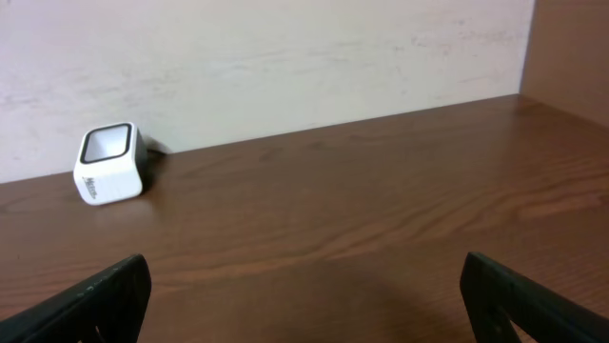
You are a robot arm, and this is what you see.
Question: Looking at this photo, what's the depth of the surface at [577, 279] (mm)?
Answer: It's about 271 mm away.

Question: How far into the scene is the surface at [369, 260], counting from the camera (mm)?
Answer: About 319 mm from the camera.

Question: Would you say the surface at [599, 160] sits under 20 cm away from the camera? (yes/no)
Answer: no

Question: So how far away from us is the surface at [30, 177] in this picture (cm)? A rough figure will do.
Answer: The depth is 59 cm.

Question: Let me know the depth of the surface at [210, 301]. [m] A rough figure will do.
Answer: 0.30 m from the camera.

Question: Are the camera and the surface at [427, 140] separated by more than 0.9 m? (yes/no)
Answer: no

